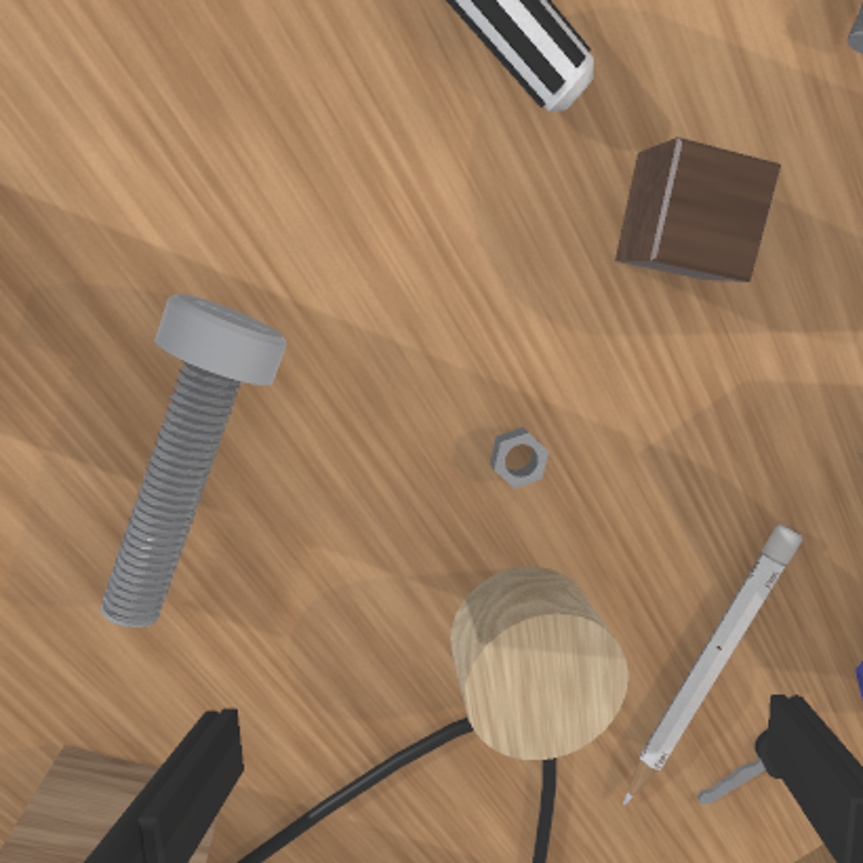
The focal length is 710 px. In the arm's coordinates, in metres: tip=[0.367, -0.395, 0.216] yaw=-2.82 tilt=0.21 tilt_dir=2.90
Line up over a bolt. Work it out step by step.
Bolt: at (186, 445)
Where the gripper would land: (432, 492)
Error right in the image ≈ -0.066 m
Error up in the image ≈ 0.025 m
Image right, in the arm's axes = (cos(yaw), sin(yaw)) = (cos(-2.82), sin(-2.82)) = (-0.949, -0.316)
Image up, in the arm's axes = (-sin(yaw), cos(yaw)) = (0.316, -0.949)
Move = error right × image right + error up × image up = -0.066 × (-0.949, -0.316) + 0.025 × (0.316, -0.949) = (0.071, -0.003) m
New position = tip + move = (0.367, -0.395) + (0.071, -0.003) = (0.438, -0.398) m
Length of the move = √(0.071² + (-0.003)²) = 0.071 m
Lined up before the move (within 0.02 m)? 0.071 ≥ 0.02, so no
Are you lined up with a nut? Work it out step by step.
Nut: at (518, 474)
Where the gripper would land: (432, 492)
Error right in the image ≈ 0.027 m
Error up in the image ≈ 0.006 m
Image right, in the arm's axes = (cos(yaw), sin(yaw)) = (cos(-2.82), sin(-2.82)) = (-0.949, -0.316)
Image up, in the arm's axes = (-sin(yaw), cos(yaw)) = (0.316, -0.949)
Move = error right × image right + error up × image up = 0.027 × (-0.949, -0.316) + 0.006 × (0.316, -0.949) = (-0.024, -0.014) m
New position = tip + move = (0.367, -0.395) + (-0.024, -0.014) = (0.343, -0.409) m
Length of the move = √((-0.024)² + (-0.014)²) = 0.028 m
Lined up (within 0.02 m)? 0.028 ≥ 0.02, so no
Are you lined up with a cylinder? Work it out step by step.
Cylinder: at (535, 664)
Where the gripper would land: (432, 492)
Error right in the image ≈ 0.026 m
Error up in the image ≈ -0.046 m
Image right, in the arm's axes = (cos(yaw), sin(yaw)) = (cos(-2.82), sin(-2.82)) = (-0.949, -0.316)
Image up, in the arm's axes = (-sin(yaw), cos(yaw)) = (0.316, -0.949)
Move = error right × image right + error up × image up = 0.026 × (-0.949, -0.316) + (-0.046) × (0.316, -0.949) = (-0.039, 0.035) m
New position = tip + move = (0.367, -0.395) + (-0.039, 0.035) = (0.328, -0.360) m
Length of the move = √((-0.039)² + 0.035²) = 0.052 m
Lined up (within 0.02 m)? 0.052 ≥ 0.02, so no
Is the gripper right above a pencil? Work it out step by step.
Pencil: at (716, 653)
Where the gripper would land: (432, 492)
Error right in the image ≈ 0.101 m
Error up in the image ≈ -0.068 m
Image right, in the arm's axes = (cos(yaw), sin(yaw)) = (cos(-2.82), sin(-2.82)) = (-0.949, -0.316)
Image up, in the arm's axes = (-sin(yaw), cos(yaw)) = (0.316, -0.949)
Move = error right × image right + error up × image up = 0.101 × (-0.949, -0.316) + (-0.068) × (0.316, -0.949) = (-0.117, 0.033) m
New position = tip + move = (0.367, -0.395) + (-0.117, 0.033) = (0.250, -0.362) m
Length of the move = √((-0.117)² + 0.033²) = 0.122 m
Lined up (within 0.02 m)? 0.122 ≥ 0.02, so no
